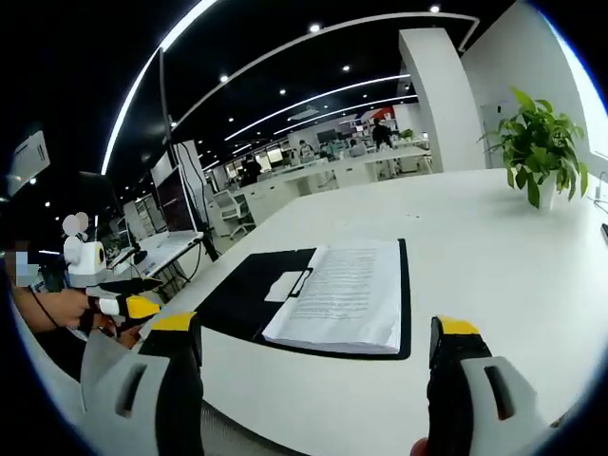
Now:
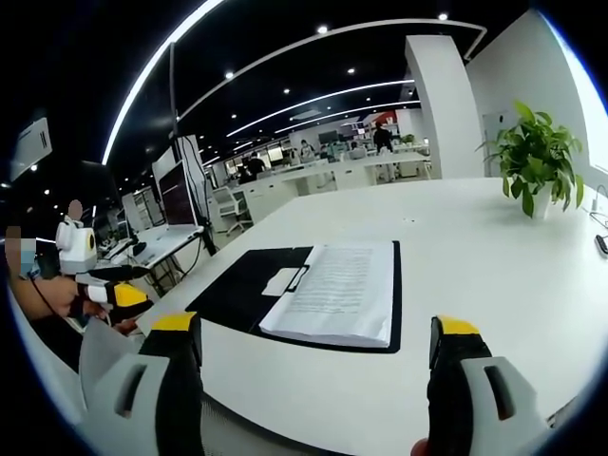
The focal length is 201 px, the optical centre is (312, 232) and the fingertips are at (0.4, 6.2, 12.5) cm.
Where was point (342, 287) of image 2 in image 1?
[347, 290]
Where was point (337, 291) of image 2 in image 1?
[342, 295]
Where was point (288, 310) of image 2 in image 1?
[292, 316]
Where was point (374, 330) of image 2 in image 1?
[382, 336]
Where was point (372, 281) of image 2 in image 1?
[378, 283]
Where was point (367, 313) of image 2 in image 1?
[374, 317]
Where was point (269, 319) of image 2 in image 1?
[272, 327]
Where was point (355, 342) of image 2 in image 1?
[362, 349]
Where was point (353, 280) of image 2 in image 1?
[358, 283]
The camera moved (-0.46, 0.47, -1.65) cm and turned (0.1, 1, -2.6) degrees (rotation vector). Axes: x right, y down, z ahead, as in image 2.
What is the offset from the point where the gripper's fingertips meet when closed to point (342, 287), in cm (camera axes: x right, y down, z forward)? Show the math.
Match in image 1: (347, 290)
Lens distortion: small
Without the rotation = (347, 290) rotated by (-0.1, -1, 2.6) degrees = (341, 292)
Shift in y = 292 - 287 = 5 px, too small to triangulate
Depth: about 36.5 cm
Right of the camera: about 5.7 cm
Down from the camera: about 10.4 cm
From the fingertips = (right, down, depth) - fingertips = (5.7, 10.4, 36.5) - (0.4, 6.2, 12.5) = (5.3, 4.2, 24.0) cm
If I closed now, would that point be between the fingertips? no
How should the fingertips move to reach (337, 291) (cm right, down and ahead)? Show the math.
Match in image 1: (342, 295)
Lens distortion: small
Without the rotation = (342, 295) rotated by (-0.1, -1, 2.6) degrees = (336, 296)
Shift in y = 296 - 291 = 5 px, too small to triangulate
Depth: about 36.0 cm
Right of the camera: about 4.7 cm
Down from the camera: about 11.0 cm
From the fingertips = (right, down, depth) - fingertips = (4.7, 11.0, 36.0) - (0.4, 6.2, 12.5) = (4.3, 4.8, 23.5) cm
If I closed now, would that point be between the fingertips? no
